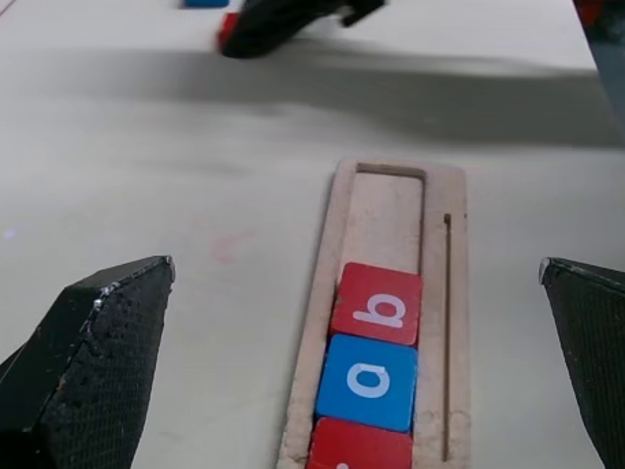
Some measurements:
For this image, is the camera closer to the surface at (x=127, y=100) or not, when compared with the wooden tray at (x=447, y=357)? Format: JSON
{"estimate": false}

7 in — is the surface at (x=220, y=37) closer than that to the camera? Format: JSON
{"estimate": false}

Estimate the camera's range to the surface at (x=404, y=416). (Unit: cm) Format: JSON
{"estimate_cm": 17.7}

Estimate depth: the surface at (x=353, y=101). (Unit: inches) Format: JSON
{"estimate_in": 11.7}

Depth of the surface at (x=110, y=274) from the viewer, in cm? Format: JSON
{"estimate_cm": 8.6}

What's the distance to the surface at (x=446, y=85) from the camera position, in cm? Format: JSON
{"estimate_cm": 30.8}

